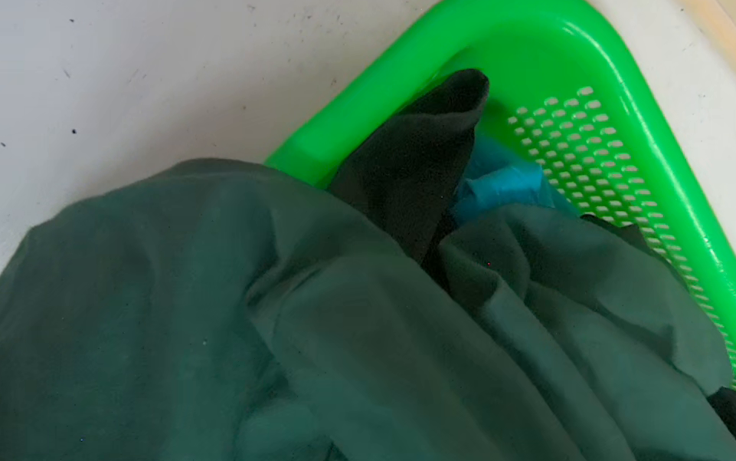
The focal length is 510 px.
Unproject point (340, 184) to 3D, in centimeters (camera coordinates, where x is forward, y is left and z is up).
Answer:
(19.8, 0.8, 1.6)

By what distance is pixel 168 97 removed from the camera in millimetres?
261

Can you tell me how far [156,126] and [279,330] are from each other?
0.462 feet

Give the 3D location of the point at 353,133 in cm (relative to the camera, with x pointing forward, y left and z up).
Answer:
(18.8, 0.3, 3.2)

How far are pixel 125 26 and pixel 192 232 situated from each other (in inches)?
4.98

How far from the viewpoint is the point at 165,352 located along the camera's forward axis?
6.77 inches

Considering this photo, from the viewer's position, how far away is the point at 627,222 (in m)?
0.254

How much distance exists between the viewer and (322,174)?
0.191m

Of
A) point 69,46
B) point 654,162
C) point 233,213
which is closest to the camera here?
point 233,213

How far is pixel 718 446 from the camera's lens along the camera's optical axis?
220mm

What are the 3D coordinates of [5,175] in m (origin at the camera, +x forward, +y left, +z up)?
(0.254, 0.149, 0.021)

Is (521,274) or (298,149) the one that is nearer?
(298,149)

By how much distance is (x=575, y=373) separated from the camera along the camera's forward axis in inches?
7.19

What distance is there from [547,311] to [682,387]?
0.073m

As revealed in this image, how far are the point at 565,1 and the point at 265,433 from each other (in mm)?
188

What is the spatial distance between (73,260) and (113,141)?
0.295 ft

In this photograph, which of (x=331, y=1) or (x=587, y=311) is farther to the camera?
(x=331, y=1)

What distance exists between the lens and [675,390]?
8.05 inches

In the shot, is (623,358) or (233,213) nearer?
(233,213)

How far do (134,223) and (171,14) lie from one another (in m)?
0.117

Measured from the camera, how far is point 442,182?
9.25 inches

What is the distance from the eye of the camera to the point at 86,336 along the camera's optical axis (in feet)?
0.580

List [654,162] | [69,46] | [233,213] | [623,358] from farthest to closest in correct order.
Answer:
[69,46], [654,162], [623,358], [233,213]
